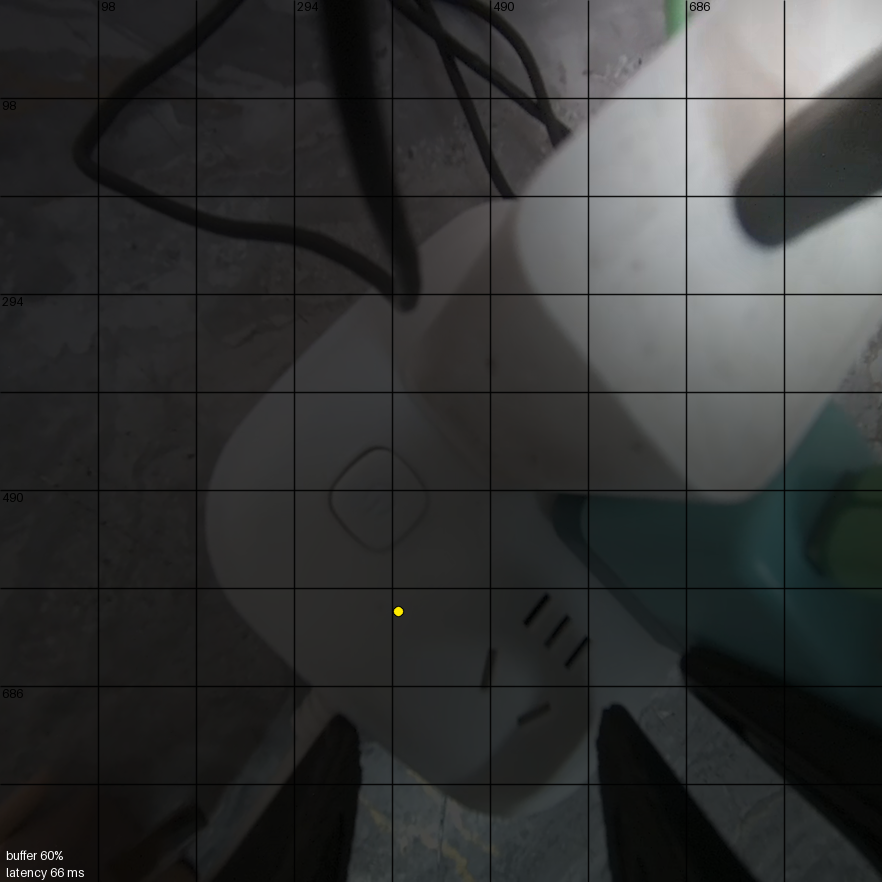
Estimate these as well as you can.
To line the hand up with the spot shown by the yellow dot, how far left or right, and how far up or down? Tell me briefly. Approximately 0.014 metres left and 0.023 metres up.
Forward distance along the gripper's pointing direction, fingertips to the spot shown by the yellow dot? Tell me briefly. 0.007 metres from the fingertips.
